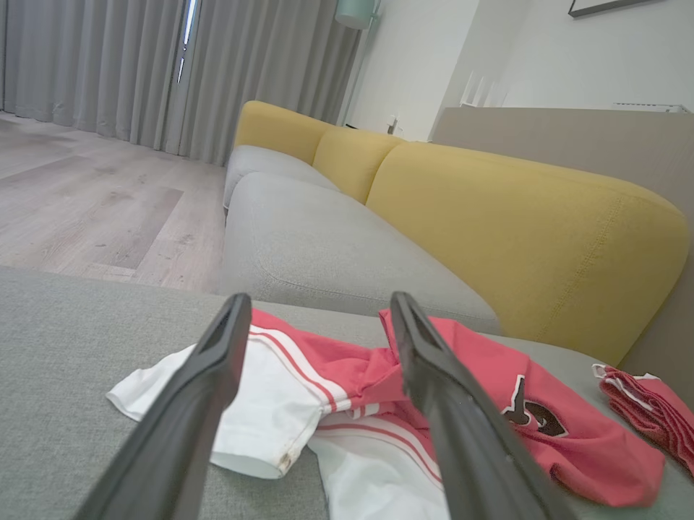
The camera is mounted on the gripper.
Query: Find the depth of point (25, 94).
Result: About 271.7 centimeters.
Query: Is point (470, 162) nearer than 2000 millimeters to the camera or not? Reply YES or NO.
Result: YES.
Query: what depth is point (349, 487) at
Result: About 19.2 centimeters.
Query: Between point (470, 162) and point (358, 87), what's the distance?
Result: About 240.2 centimeters.
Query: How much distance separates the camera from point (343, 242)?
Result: About 78.3 centimeters.
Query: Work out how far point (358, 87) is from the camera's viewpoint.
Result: About 317.8 centimeters.
